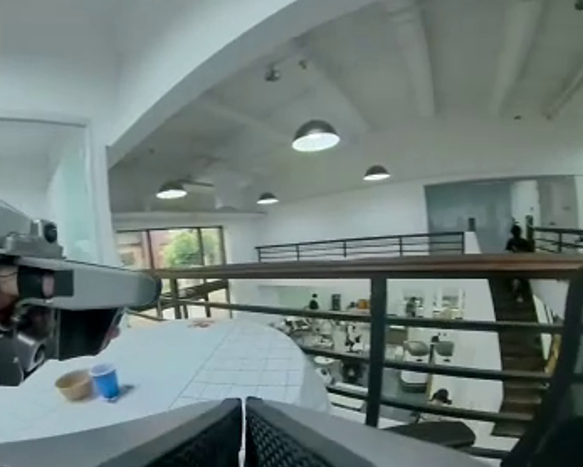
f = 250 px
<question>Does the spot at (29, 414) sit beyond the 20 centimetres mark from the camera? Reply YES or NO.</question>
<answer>YES</answer>
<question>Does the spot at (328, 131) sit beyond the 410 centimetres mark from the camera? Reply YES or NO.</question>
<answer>NO</answer>
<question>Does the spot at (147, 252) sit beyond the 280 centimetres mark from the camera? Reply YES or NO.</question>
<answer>YES</answer>
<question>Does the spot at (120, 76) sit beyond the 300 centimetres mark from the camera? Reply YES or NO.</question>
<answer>NO</answer>
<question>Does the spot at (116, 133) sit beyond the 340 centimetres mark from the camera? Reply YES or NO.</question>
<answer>NO</answer>
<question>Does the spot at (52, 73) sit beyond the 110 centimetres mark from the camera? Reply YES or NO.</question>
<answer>YES</answer>
